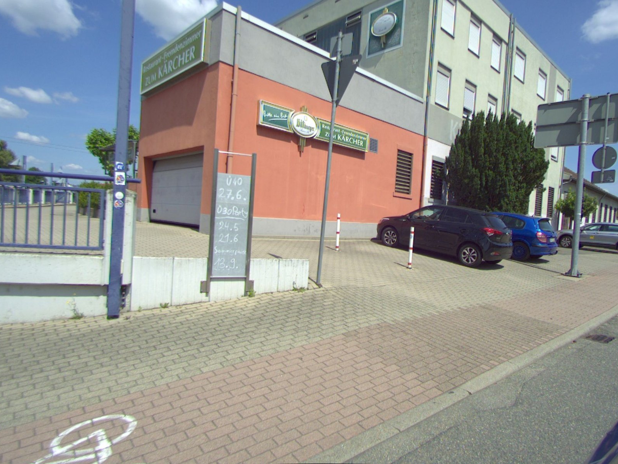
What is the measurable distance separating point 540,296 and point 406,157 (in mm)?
7992

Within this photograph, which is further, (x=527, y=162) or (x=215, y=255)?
(x=527, y=162)

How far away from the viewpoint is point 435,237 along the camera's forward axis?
10.5 metres

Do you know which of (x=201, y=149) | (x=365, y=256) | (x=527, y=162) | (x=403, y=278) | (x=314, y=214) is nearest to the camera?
(x=403, y=278)

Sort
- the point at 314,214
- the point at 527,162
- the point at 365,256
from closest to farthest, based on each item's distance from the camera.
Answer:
the point at 365,256 < the point at 314,214 < the point at 527,162

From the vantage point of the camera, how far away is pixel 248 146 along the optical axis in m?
9.75

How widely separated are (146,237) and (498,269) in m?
8.61

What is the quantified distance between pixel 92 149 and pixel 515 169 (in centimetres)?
2438

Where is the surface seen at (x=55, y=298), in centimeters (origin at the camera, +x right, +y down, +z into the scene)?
(-312, 78, 487)

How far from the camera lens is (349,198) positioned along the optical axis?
12310 mm

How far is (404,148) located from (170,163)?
8139 mm

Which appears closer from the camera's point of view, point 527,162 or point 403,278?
point 403,278

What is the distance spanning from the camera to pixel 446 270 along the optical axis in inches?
348

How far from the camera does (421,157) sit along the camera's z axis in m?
14.9

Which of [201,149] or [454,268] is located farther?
[201,149]

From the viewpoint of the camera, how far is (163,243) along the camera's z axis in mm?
8040

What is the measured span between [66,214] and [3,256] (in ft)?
2.58

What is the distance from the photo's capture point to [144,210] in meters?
13.1

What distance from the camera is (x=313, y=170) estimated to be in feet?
36.7

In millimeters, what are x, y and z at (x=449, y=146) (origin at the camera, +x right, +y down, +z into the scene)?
(6029, -3522, 16159)

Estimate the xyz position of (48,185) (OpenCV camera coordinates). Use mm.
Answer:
(-3190, -553, 4825)

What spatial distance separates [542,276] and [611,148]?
3.83m

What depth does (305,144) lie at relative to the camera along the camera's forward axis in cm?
1086
